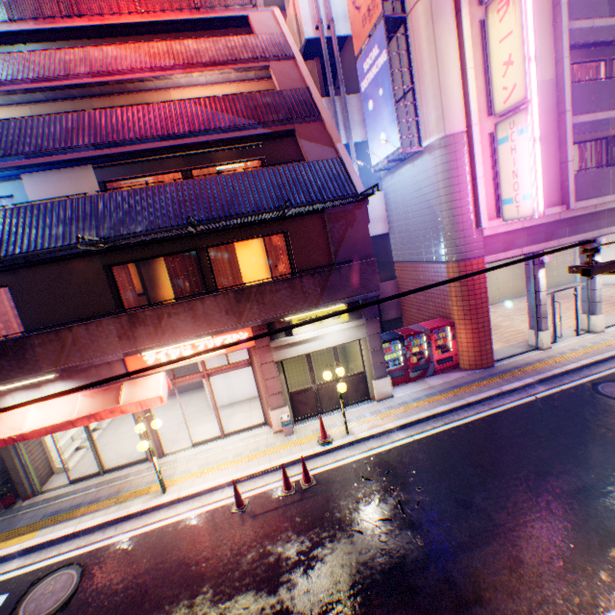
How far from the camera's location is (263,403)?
11.5 meters

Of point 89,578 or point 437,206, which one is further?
point 437,206

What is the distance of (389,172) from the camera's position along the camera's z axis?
14.7 m

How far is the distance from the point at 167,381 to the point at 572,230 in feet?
54.5

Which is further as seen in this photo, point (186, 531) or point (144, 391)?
point (144, 391)

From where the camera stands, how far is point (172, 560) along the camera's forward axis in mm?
7148

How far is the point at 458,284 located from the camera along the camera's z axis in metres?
12.1

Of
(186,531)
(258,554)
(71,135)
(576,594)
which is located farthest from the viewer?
(71,135)

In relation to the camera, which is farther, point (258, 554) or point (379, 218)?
point (379, 218)

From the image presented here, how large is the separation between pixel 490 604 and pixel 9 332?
45.0 ft

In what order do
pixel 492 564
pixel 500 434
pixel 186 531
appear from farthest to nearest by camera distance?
pixel 500 434 > pixel 186 531 > pixel 492 564

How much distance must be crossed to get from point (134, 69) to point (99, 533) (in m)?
15.3

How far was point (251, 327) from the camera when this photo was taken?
1034 centimetres

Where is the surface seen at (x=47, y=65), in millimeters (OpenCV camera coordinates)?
(-9450, -8787, 11180)

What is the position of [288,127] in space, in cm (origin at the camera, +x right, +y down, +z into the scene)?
(-66, -634, 1081)

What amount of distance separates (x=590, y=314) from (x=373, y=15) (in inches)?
601

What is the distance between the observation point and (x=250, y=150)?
11.6 metres

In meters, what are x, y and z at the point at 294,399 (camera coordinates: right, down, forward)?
(-0.47, 3.36, 11.24)

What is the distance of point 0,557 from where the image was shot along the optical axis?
318 inches

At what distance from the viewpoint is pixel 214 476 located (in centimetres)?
942

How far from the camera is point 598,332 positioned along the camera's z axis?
13.6 m

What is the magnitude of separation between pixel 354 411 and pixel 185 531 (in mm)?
6263

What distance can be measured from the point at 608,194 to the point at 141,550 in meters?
20.0
